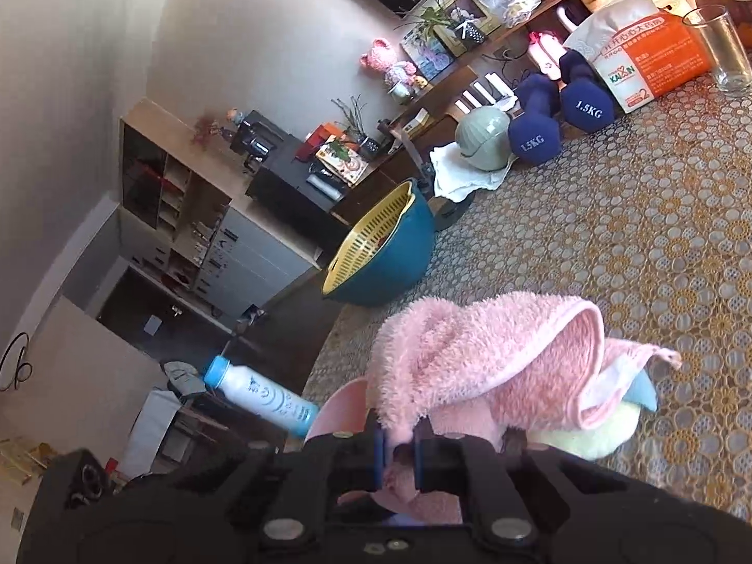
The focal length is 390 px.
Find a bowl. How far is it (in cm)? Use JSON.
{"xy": [382, 258], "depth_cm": 41.9}
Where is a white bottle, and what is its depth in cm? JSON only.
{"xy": [244, 387], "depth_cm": 43.3}
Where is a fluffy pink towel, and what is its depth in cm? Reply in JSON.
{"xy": [535, 361], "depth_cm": 14.4}
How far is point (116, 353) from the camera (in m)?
3.35
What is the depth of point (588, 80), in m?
0.30
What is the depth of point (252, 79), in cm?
198.6
